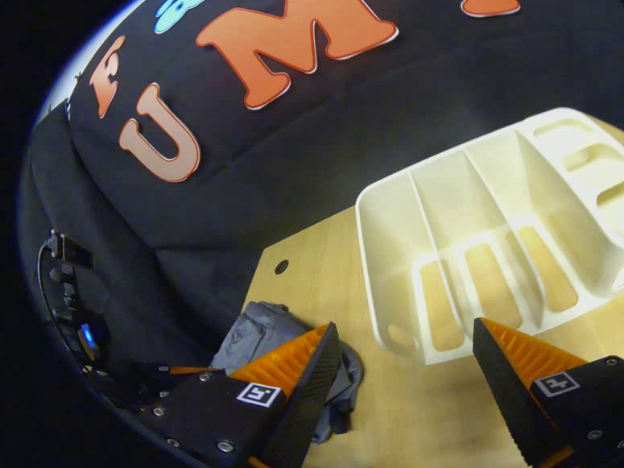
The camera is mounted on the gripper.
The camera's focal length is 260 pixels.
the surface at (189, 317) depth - 893 mm
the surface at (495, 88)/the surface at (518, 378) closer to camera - the surface at (518, 378)
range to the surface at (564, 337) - 157 mm
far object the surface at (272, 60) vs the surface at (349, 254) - the surface at (349, 254)
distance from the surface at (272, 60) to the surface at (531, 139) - 481 mm
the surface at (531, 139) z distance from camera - 195 mm
